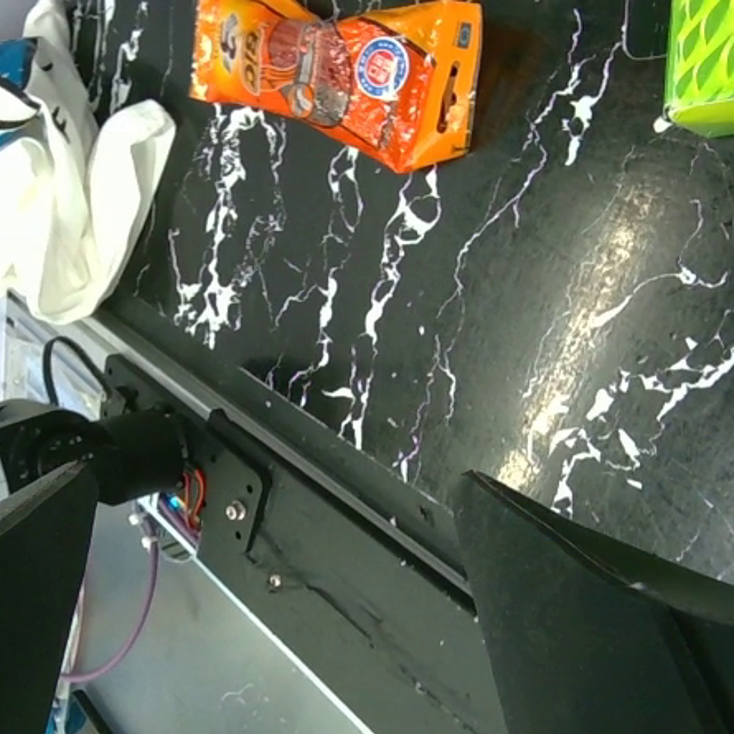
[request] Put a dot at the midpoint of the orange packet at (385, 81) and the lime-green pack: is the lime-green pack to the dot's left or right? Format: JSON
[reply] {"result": "right"}
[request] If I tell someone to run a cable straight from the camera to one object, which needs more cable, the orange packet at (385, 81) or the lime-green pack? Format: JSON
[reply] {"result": "the orange packet"}
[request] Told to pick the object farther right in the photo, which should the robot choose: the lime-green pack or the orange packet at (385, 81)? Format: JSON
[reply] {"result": "the lime-green pack"}
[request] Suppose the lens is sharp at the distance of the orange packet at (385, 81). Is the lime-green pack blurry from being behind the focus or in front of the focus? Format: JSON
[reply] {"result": "in front of the focus"}
